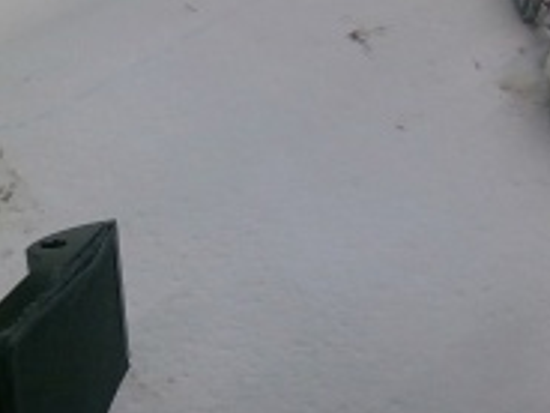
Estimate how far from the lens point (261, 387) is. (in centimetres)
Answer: ~13.3 cm
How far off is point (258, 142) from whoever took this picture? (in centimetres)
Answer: ~18.2 cm
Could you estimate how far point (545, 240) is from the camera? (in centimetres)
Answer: ~15.6 cm
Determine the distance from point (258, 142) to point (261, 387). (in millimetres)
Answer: ~74 mm
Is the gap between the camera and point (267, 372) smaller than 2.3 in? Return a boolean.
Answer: False
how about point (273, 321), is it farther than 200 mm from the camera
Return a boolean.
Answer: False
